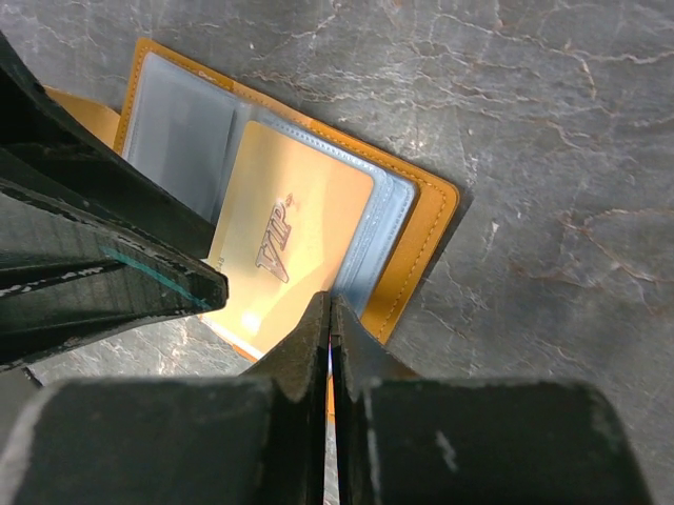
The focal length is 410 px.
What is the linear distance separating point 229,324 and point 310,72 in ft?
0.350

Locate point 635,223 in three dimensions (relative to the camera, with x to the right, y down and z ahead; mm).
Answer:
(84, -9, 114)

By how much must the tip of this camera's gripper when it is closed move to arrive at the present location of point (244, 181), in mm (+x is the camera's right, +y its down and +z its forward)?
(-33, -45, 9)

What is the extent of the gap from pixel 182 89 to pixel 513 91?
131 mm

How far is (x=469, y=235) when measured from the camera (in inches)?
5.32

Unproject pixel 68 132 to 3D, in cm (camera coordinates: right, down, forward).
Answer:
(-8.8, -4.0, 13.5)

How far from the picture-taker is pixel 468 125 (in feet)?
0.427

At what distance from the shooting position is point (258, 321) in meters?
0.169

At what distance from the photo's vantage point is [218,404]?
3.3cm

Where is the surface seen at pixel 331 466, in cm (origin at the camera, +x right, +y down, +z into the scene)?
(-0.1, 3.6, 7.0)

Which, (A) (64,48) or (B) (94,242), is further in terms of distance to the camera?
(A) (64,48)

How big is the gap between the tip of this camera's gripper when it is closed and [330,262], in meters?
0.015

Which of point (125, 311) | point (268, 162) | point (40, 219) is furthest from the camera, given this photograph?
point (268, 162)

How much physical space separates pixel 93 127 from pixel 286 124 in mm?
109

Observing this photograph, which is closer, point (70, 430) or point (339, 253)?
point (70, 430)

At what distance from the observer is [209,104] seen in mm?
170

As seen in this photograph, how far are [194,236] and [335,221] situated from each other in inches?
2.40

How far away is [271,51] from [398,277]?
3.91 inches

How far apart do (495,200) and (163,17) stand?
16.1cm

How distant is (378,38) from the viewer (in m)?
0.139

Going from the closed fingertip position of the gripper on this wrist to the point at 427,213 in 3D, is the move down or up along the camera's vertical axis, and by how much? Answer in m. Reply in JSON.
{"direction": "up", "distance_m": 0.031}

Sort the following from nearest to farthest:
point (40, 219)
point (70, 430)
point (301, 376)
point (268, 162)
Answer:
point (70, 430) → point (301, 376) → point (40, 219) → point (268, 162)

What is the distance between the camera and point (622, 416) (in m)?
0.123

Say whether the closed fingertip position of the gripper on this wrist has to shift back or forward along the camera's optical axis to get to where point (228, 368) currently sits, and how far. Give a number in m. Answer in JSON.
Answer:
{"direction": "forward", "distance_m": 0.044}

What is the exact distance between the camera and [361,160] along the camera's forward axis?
142mm

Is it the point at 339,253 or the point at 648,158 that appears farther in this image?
the point at 339,253

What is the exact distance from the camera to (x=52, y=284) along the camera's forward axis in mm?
119
